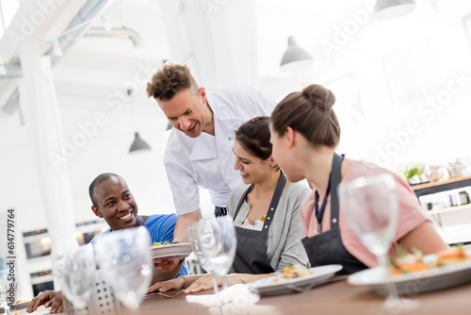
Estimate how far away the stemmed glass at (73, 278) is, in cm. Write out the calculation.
Edge pixels: (75, 246), (85, 314)
True size ≈ 14.4 cm
Size in pixels = √((85 - 75)² + (314 - 246)²) = 69 px
Focal length ≈ 530 px
Distance from the camera = focal length · true size / size in pixels = 530 · 14.4 / 69 = 110.6 cm
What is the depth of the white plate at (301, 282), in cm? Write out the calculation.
Edge pixels: (249, 287), (342, 267)
True size ≈ 20.2 cm
Size in pixels = √((342 - 249)² + (287 - 267)²) = 95 px
Distance from the camera = focal length · true size / size in pixels = 530 · 20.2 / 95 = 112.7 cm
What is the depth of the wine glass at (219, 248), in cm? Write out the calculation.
Edge pixels: (214, 218), (224, 288)
True size ≈ 15.2 cm
Size in pixels = √((224 - 214)² + (288 - 218)²) = 71 px
Distance from the camera = focal length · true size / size in pixels = 530 · 15.2 / 71 = 113.5 cm
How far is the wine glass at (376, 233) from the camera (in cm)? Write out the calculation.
Edge pixels: (364, 176), (391, 312)
True size ≈ 20.4 cm
Size in pixels = √((391 - 364)² + (312 - 176)²) = 139 px
Distance from the camera = focal length · true size / size in pixels = 530 · 20.4 / 139 = 77.8 cm
